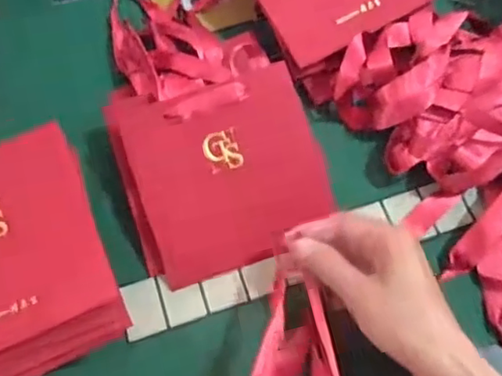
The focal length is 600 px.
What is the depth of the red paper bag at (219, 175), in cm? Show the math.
Edges: (122, 88), (180, 288)
True size ≈ 16.1 cm
Size in the image = √((180 - 122)² + (288 - 88)²) = 208 px
Depth = focal length · true size / size in the image = 600 · 16.1 / 208 = 46.4 cm
